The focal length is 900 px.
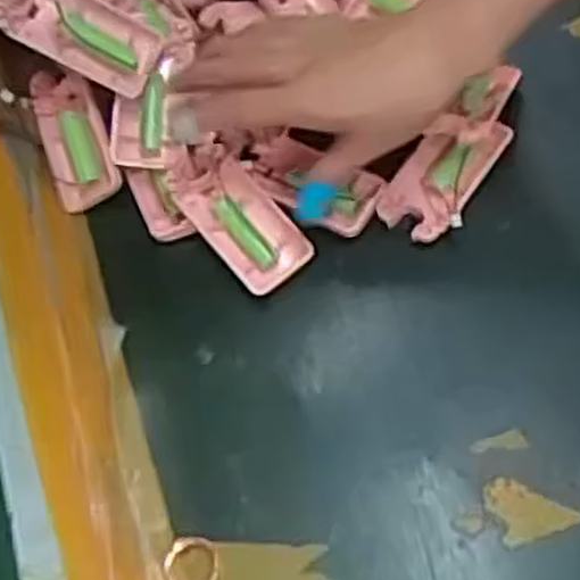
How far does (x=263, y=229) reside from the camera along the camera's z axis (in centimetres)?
52.7

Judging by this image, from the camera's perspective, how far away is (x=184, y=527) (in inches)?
18.59

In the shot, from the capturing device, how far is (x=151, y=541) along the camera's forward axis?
1.525ft

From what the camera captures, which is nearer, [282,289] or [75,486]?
[75,486]

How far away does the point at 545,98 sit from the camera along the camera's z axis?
0.561 meters

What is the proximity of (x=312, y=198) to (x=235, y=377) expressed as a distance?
110 millimetres

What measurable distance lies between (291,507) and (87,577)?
108 mm

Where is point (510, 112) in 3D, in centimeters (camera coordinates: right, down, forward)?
(13.6, -11.0, 55.3)

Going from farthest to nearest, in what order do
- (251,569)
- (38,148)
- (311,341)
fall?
(38,148), (311,341), (251,569)

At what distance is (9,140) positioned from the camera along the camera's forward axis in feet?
1.807

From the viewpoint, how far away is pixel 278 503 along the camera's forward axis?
0.480m

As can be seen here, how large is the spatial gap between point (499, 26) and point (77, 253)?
0.906 ft

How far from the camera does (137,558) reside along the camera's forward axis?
1.503ft

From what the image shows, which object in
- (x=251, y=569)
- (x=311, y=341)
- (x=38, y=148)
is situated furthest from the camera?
(x=38, y=148)

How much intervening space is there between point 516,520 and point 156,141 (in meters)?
0.294

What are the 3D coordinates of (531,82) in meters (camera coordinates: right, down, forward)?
(0.151, -0.130, 0.559)

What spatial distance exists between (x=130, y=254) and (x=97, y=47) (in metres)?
0.124

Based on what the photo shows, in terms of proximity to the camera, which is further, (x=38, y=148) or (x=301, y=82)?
(x=38, y=148)

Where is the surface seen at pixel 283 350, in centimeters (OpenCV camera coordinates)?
(-0.4, 3.5, 51.4)

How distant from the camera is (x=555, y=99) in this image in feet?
1.842

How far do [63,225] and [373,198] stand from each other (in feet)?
0.622

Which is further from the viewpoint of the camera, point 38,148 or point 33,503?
point 38,148

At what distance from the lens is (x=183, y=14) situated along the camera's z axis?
22.45 inches
